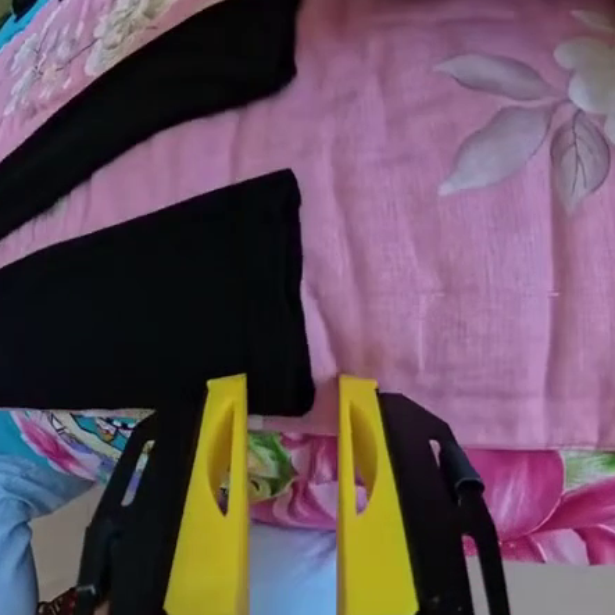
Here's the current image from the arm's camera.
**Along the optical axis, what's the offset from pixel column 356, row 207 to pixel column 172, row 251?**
4.4 cm.

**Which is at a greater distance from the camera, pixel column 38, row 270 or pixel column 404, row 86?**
Pixel column 38, row 270.

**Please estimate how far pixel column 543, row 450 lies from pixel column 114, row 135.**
36.9 cm.

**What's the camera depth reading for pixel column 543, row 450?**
14.9 cm.

